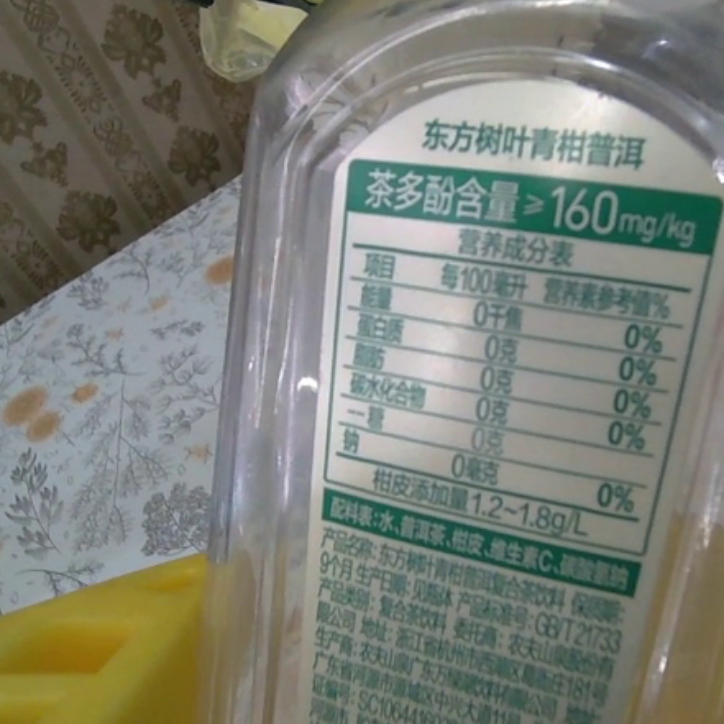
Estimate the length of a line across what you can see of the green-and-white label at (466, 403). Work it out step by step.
Real size ≈ 3.1 cm
Endpoints: (321, 393), (691, 420)
Apparent size = sqrt((691 - 321)^2 + (420 - 393)^2) = 371 px
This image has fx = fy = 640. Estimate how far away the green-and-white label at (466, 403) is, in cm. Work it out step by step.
Distance from the camera = focal length * real size / apparent size = 640 * 3.1 / 371 = 5.3 cm
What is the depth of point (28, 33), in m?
0.599
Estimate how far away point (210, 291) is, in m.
0.585
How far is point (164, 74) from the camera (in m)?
0.698
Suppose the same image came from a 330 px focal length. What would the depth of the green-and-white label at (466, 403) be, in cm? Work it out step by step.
Distance from the camera = focal length * real size / apparent size = 330 * 3.1 / 371 = 2.8 cm
